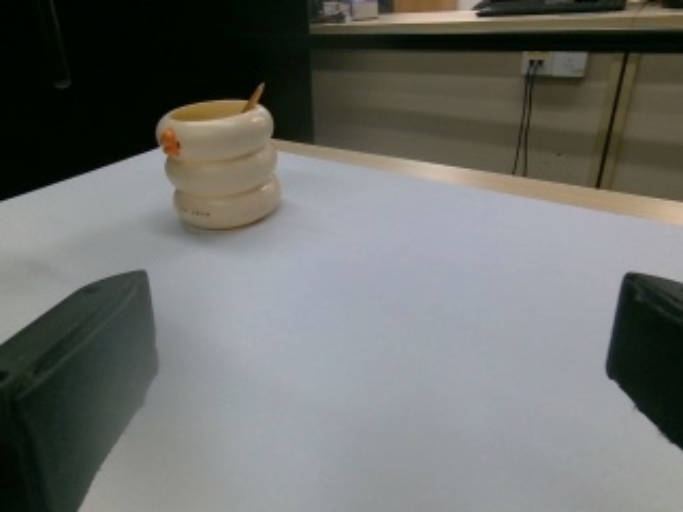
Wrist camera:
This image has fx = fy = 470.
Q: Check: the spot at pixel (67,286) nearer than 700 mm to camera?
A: Yes.
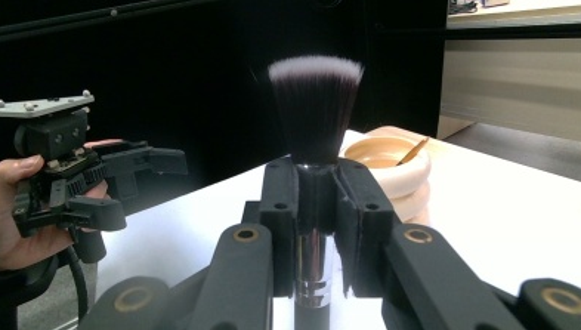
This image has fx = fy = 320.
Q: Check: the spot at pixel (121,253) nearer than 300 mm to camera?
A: No.
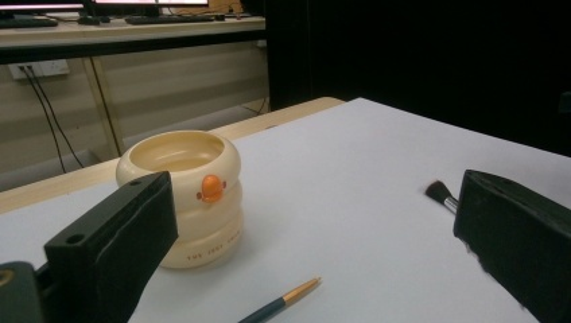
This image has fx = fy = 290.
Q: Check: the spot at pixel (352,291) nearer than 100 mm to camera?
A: No.
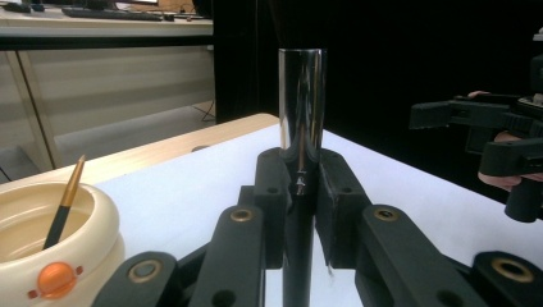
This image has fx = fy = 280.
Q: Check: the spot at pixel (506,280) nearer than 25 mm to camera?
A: No.
